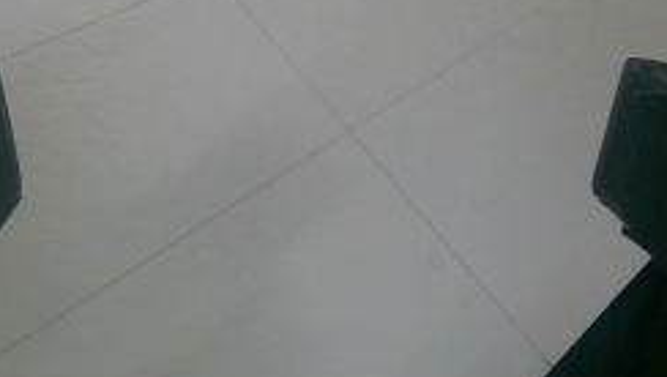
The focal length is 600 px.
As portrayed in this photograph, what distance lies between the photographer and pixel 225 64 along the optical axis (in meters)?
0.230

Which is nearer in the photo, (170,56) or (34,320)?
(34,320)

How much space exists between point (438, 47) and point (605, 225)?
99 millimetres

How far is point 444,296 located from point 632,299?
0.077 m

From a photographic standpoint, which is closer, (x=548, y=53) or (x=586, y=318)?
(x=586, y=318)

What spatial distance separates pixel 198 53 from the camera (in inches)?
8.98

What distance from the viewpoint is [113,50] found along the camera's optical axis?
21.8 cm

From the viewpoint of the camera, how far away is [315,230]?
0.212 m

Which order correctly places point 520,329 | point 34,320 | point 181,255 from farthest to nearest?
1. point 520,329
2. point 181,255
3. point 34,320

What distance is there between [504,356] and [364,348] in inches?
1.95

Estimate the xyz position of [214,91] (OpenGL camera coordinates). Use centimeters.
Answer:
(-4.6, 3.7, -22.3)

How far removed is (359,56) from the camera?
0.821ft

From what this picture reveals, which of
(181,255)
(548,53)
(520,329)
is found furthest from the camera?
(548,53)

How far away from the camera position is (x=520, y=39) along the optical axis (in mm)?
281

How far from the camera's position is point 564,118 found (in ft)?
0.878

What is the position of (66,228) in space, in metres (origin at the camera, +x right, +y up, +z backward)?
(-0.087, -0.013, -0.186)

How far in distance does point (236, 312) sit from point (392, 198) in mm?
73

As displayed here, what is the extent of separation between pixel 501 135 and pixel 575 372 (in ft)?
0.305

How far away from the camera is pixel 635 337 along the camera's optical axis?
0.233 m

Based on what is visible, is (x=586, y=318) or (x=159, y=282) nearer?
(x=159, y=282)

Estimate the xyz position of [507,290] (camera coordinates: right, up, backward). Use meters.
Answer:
(0.061, -0.036, -0.225)

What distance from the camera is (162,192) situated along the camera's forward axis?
0.201m

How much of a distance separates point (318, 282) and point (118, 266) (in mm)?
66
